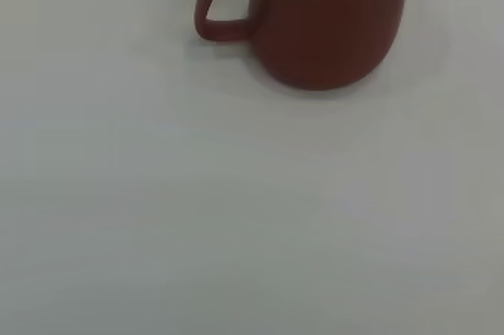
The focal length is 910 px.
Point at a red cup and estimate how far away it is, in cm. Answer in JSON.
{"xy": [327, 3], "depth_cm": 50.6}
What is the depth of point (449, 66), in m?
0.592
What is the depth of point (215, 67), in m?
0.593
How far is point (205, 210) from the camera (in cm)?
54.7
